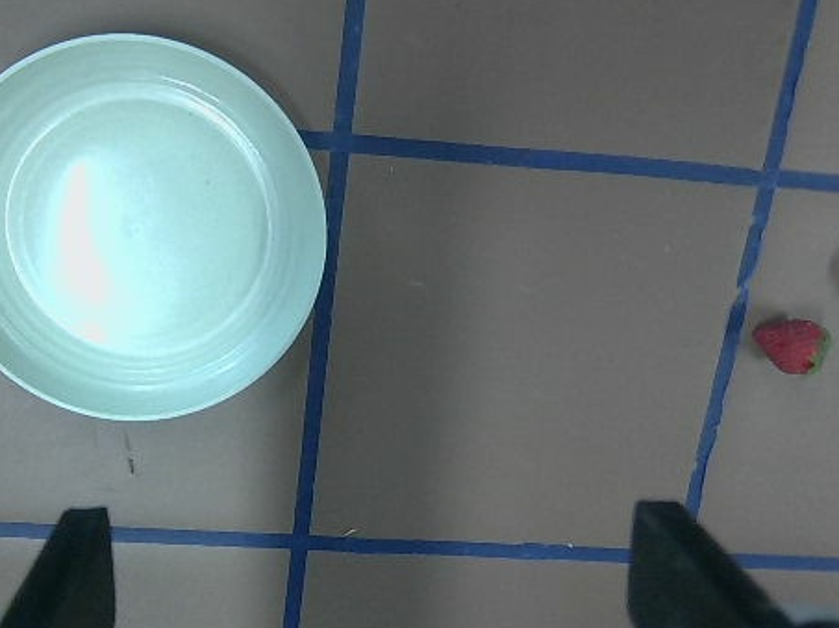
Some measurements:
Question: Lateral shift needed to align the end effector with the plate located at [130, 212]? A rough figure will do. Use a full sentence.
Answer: The arm's lateral step to align the jaws with the plate located at [130, 212] is 11 cm to the left.

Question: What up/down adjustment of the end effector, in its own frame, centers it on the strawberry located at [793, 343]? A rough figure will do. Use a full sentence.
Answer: The up/down move of the end effector in its own frame that lines it up with the strawberry located at [793, 343] is 5 cm down.

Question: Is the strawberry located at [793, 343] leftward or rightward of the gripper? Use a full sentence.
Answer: The strawberry located at [793, 343] is positioned to the gripper's right.

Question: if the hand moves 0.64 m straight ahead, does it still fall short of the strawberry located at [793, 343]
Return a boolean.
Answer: false

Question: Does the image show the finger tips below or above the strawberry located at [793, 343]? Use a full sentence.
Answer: The finger tips appear below the strawberry located at [793, 343] in the image.

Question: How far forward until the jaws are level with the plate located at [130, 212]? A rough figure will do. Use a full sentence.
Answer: Looking down the gripper's axis, the fingertips are behind the plate located at [130, 212] by 31 cm.

